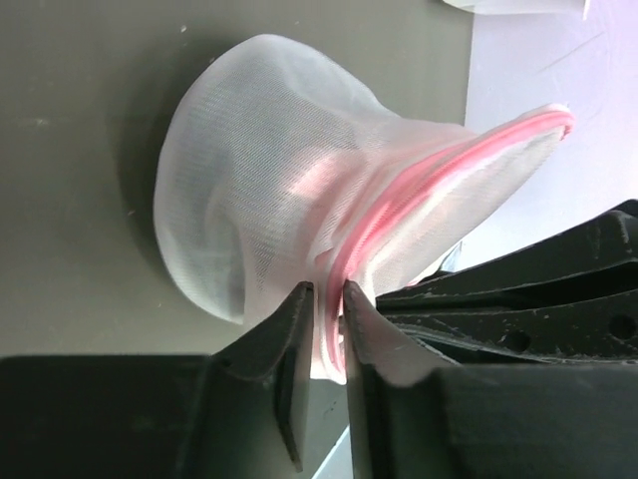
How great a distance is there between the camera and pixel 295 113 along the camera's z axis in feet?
0.509

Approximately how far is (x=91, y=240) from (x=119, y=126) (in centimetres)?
5.1

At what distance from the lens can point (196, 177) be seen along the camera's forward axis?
158mm

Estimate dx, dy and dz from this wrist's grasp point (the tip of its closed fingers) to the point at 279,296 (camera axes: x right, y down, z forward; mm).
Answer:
(-18, 3, 4)

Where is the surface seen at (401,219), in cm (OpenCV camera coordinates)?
(2.6, -0.7, 13.2)

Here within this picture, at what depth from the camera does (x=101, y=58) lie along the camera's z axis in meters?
0.156

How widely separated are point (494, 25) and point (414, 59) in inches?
14.84

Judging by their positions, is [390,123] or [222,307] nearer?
[390,123]

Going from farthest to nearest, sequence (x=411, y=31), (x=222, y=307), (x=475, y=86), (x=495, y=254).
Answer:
(x=495, y=254) → (x=475, y=86) → (x=411, y=31) → (x=222, y=307)

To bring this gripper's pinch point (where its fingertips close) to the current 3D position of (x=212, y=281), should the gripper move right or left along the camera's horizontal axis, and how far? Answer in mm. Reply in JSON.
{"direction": "left", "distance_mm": 51}

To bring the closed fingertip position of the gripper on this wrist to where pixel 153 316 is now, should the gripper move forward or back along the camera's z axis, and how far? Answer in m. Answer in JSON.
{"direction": "forward", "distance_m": 0.048}

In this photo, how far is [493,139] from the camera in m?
0.132

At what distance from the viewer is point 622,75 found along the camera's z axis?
0.647 metres

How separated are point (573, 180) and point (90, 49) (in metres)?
0.803

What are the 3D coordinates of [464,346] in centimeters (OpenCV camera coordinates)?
(5.8, 4.4, 15.9)

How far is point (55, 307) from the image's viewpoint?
156mm

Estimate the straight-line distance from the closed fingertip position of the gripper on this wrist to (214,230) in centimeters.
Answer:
5.3

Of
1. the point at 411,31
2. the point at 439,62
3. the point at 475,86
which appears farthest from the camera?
the point at 475,86

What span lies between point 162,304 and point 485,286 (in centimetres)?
15.7

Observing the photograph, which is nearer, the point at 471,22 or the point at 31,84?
the point at 31,84

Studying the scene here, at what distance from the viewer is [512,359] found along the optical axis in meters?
0.149

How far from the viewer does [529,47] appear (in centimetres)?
70.0

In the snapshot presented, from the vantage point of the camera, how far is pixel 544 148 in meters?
0.152

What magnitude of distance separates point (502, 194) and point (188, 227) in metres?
0.130

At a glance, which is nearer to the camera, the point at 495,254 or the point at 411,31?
the point at 411,31

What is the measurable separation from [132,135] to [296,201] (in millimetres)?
86

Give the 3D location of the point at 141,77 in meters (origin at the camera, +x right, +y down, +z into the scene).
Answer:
(-0.081, -0.072, 0.171)
